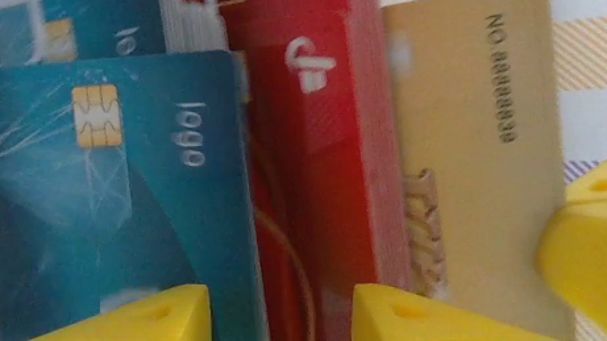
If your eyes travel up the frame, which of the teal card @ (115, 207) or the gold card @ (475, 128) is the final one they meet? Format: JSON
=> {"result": "the gold card"}
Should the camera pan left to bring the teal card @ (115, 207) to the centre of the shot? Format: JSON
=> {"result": "yes"}
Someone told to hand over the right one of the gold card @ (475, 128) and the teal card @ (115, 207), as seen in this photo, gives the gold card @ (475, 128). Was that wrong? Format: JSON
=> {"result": "no"}
